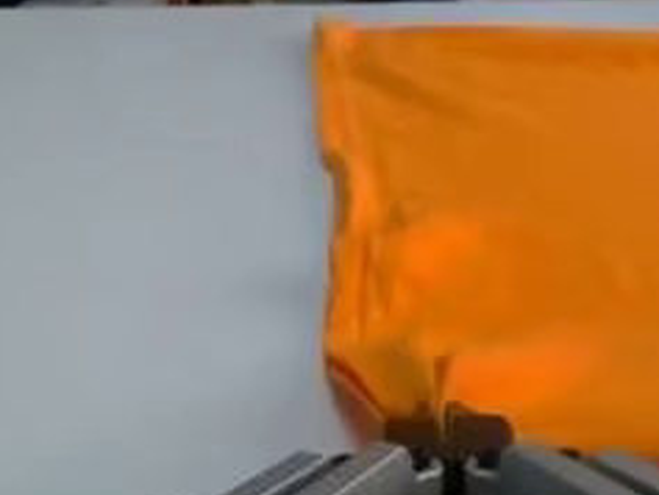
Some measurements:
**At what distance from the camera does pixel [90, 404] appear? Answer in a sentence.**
The camera is separated from pixel [90, 404] by 11.9 inches.

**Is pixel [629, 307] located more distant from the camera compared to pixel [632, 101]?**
No.

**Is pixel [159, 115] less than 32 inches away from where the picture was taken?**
Yes.

